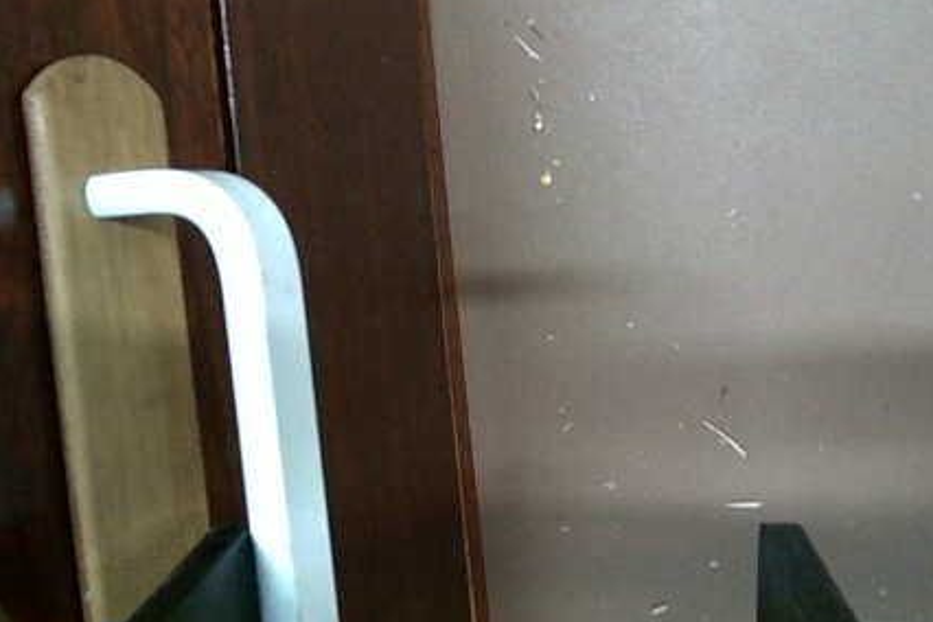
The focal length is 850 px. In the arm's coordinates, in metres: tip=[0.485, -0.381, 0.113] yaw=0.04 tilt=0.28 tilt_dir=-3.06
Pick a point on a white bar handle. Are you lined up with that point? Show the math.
White bar handle: pixel (242, 224)
Spot straight below the gripper: (632, 385)
Offset right in the image ≈ -0.032 m
Offset up in the image ≈ 0.067 m
Image right, in the arm's axes = (cos(yaw), sin(yaw)) = (cos(0.04), sin(0.04)) = (0.999, 0.040)
Image up, in the arm's axes = (-sin(yaw), cos(yaw)) = (-0.040, 0.999)
Move = offset right × image right + offset up × image up = -0.032 × (0.999, 0.040) + 0.067 × (-0.040, 0.999) = (-0.035, 0.066) m
Target = tip + move = (0.485, -0.381) + (-0.035, 0.066) = (0.450, -0.315) m
Length of the move = √((-0.035)² + 0.066²) = 0.075 m
Lined up (within 0.02 m)? 0.075 ≥ 0.02, so no
